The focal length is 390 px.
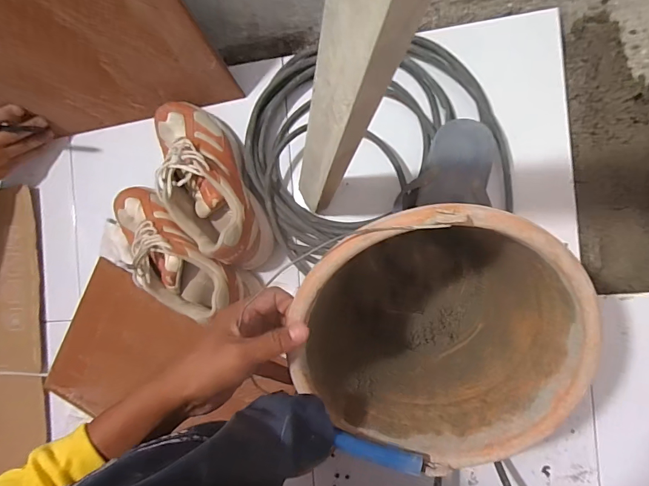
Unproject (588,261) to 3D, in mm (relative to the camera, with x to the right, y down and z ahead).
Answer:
(365, 26, 533)

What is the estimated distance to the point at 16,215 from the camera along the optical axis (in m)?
0.713

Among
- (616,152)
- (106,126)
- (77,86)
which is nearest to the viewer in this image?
(616,152)

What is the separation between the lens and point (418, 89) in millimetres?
564

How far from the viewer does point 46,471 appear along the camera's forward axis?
302 millimetres

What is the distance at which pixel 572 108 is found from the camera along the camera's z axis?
1.775 ft

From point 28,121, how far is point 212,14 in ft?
1.133

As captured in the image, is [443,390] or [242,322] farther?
[443,390]

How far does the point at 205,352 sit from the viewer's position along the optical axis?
1.099 feet

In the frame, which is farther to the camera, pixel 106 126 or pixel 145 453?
pixel 106 126

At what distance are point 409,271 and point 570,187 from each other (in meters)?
0.249

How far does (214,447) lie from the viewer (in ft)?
0.876

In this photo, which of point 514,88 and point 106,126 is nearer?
point 514,88

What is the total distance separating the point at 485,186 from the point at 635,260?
22.6 cm

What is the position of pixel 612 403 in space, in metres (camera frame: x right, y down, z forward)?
(0.391, 0.219, 0.519)

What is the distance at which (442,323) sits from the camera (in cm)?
55.2

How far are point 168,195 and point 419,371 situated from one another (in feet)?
1.352

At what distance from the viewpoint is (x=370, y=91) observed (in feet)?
0.808

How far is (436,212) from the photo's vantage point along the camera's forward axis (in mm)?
326

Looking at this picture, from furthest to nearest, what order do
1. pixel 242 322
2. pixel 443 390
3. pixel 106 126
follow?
pixel 106 126 > pixel 443 390 > pixel 242 322

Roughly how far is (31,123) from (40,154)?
5.6 cm

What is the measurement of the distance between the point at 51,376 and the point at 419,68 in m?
0.785

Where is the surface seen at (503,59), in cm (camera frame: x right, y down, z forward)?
(25.7, -26.3, 56.4)
